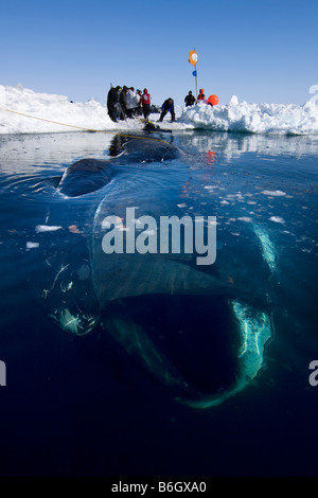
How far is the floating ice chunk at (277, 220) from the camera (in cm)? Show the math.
Edges: (269, 218), (284, 221)
Real size: about 25.6 cm
Size in the image = sqrt((284 - 269)^2 + (221 - 218)^2) = 15 px
Focal length: about 260 px
Distance from the camera = focal length * real size / size in the image = 260 * 25.6 / 15 = 443.7 cm
